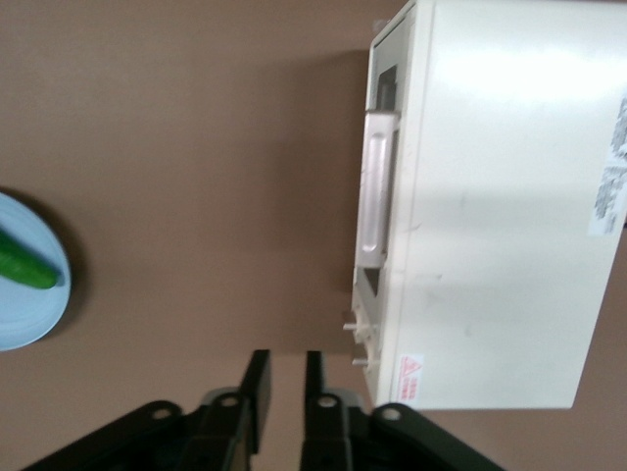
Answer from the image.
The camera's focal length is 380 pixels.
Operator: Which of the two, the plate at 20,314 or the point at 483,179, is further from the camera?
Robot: the plate at 20,314
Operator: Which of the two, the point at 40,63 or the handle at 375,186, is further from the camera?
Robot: the point at 40,63
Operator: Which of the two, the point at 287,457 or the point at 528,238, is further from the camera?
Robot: the point at 287,457
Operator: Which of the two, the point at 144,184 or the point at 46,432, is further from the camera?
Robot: the point at 46,432
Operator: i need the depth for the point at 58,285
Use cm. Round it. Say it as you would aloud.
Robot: forty-nine centimetres
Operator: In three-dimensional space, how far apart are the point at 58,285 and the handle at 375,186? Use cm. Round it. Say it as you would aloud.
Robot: forty-four centimetres
